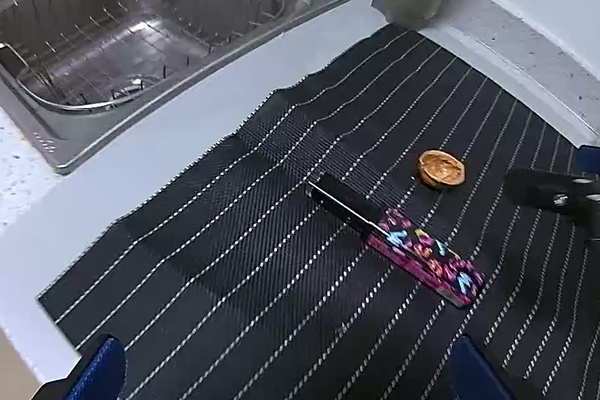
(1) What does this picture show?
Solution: A half walnut shell and a black object with a colourful patterned section lie on a dark striped mat beside a metal sink.
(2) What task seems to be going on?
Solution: Picking up a small item
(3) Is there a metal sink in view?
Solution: Yes, part of a metal sink is visible at the top left.
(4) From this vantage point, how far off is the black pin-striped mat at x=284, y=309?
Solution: 22.1 centimeters
